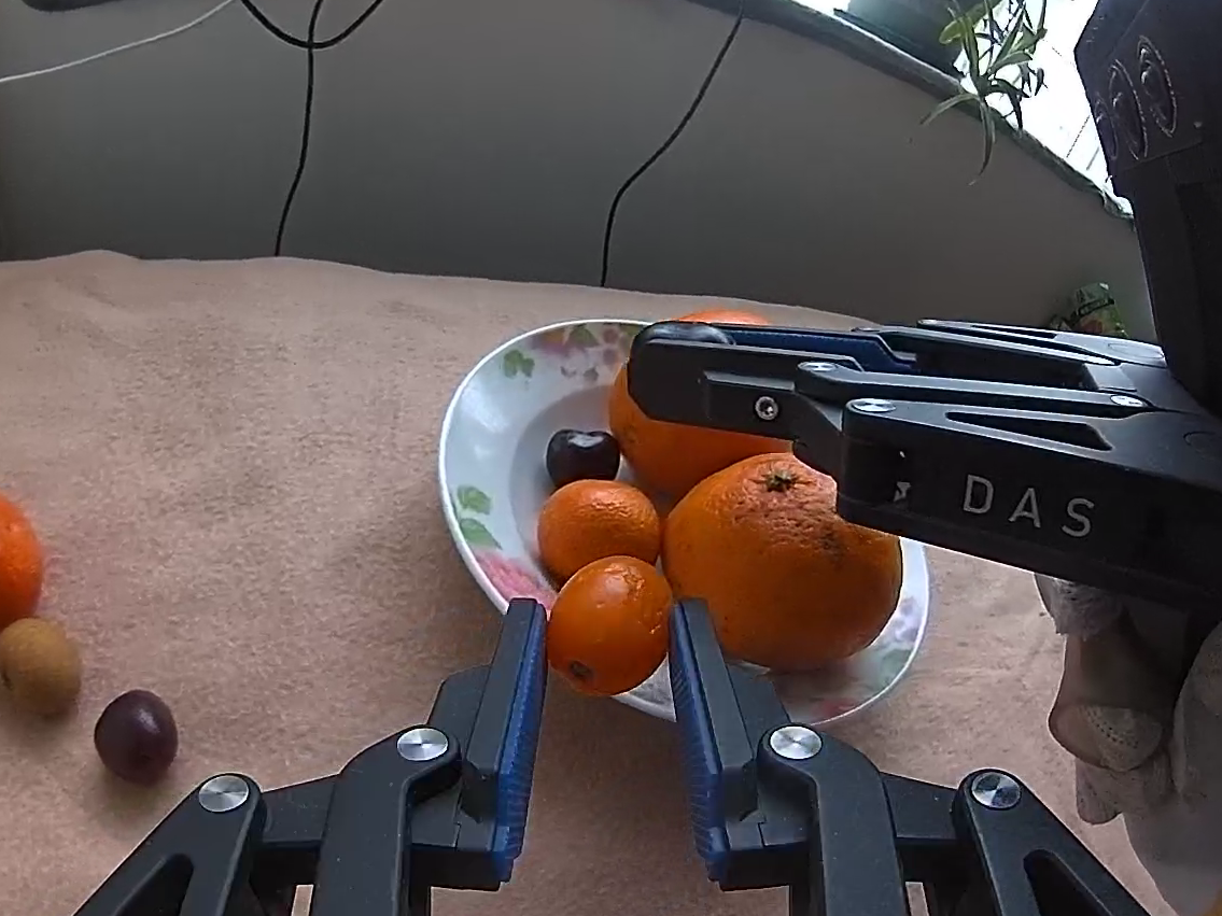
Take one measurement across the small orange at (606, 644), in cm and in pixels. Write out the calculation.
Real span ~ 2.6 cm
Endpoints: (601, 694), (615, 557)
Span in the image = sqrt((615 - 601)**2 + (694 - 557)**2) = 138 px
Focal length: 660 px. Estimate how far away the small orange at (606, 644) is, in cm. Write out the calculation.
Depth = focal length * real span / span in the image = 660 * 2.6 / 138 = 12.4 cm
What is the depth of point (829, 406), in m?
0.114
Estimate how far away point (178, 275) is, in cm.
25.5
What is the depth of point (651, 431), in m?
0.220
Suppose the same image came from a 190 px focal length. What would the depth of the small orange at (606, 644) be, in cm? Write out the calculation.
Depth = focal length * real span / span in the image = 190 * 2.6 / 138 = 3.6 cm
